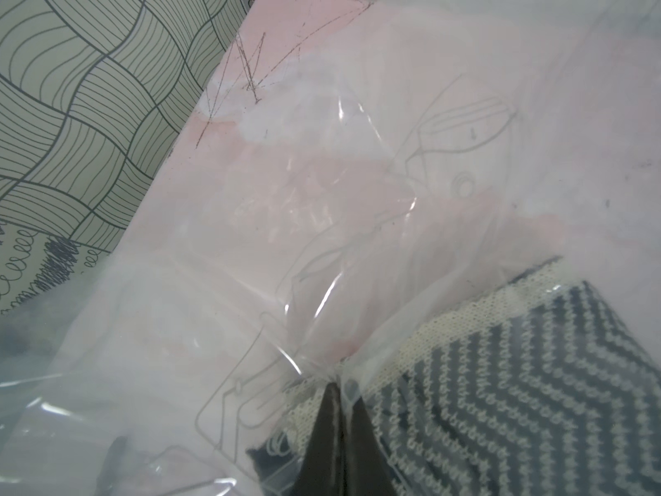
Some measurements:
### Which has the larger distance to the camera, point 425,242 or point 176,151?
point 176,151

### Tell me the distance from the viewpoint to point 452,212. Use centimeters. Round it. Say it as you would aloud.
twenty centimetres

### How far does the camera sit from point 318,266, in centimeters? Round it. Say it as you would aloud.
twenty-one centimetres

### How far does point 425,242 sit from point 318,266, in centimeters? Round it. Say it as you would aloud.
eight centimetres

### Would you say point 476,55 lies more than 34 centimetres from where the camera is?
no

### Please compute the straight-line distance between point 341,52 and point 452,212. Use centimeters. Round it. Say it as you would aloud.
eighteen centimetres

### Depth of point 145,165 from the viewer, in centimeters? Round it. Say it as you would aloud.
thirty centimetres

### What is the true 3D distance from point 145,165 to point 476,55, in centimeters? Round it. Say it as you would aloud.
thirty-four centimetres

